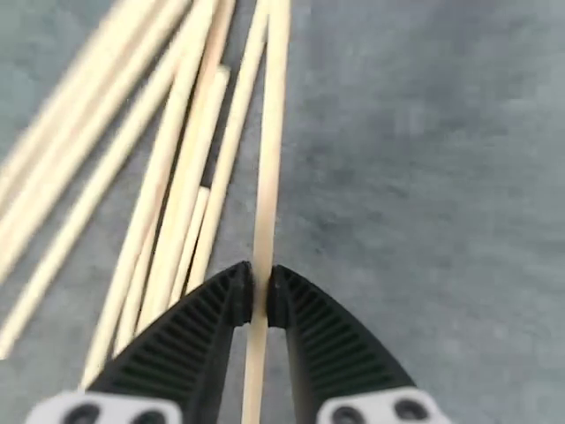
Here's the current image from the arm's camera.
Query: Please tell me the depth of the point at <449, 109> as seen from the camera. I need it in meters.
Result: 0.174
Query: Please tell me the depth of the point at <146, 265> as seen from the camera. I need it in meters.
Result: 0.165
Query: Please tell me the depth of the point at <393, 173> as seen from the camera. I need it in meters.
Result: 0.176
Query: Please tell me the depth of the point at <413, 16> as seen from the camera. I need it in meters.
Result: 0.165
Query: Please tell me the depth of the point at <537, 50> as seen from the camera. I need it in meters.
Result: 0.176
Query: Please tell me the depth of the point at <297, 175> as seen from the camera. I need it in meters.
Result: 0.169
